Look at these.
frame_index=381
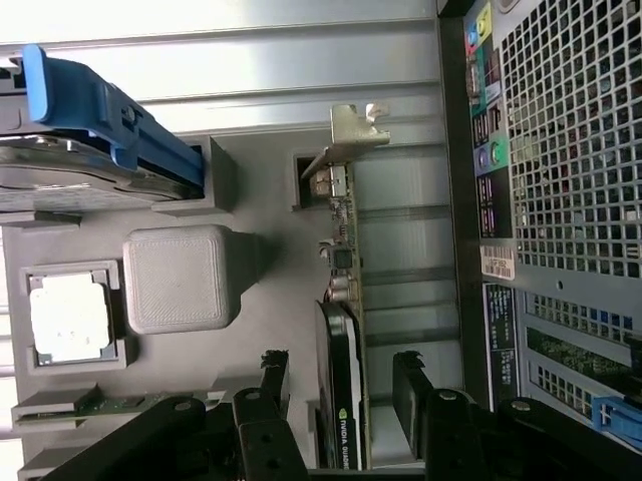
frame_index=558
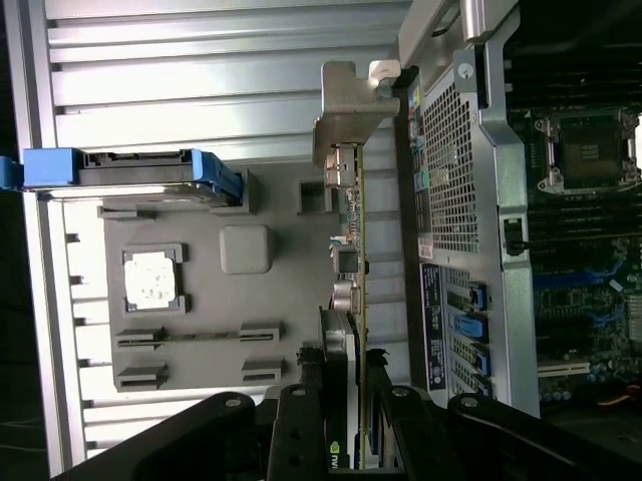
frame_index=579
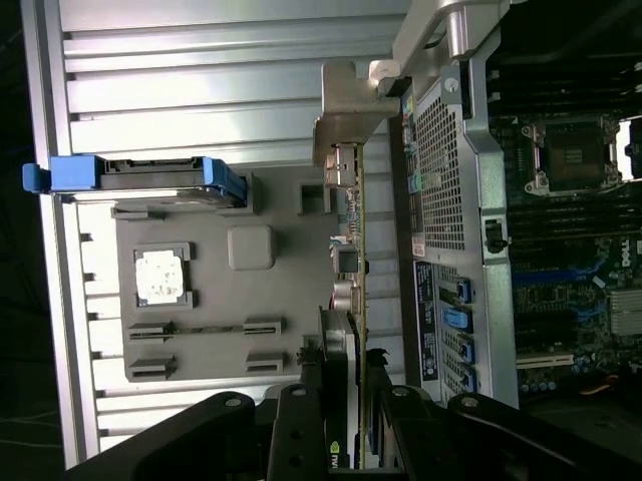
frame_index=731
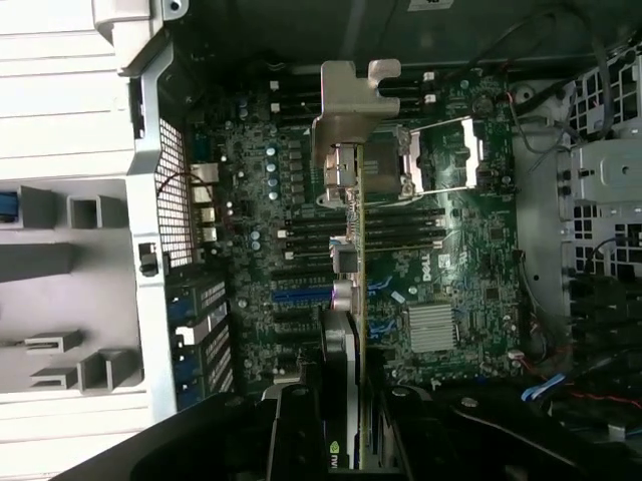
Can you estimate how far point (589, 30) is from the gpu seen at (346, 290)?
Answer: About 29 cm.
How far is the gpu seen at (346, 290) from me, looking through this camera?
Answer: About 16 cm.
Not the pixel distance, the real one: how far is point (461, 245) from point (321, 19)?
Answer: About 24 cm.
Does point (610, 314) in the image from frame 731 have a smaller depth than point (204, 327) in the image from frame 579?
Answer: Yes.
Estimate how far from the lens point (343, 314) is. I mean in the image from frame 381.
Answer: About 18 cm.
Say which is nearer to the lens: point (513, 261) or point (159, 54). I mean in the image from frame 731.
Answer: Point (159, 54).
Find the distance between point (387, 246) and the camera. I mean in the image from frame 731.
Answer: About 38 cm.
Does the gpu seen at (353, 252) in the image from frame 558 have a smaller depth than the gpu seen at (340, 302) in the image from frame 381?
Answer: Yes.
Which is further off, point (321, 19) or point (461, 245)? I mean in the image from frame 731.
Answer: Point (461, 245).
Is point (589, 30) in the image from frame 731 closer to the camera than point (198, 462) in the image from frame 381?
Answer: No.
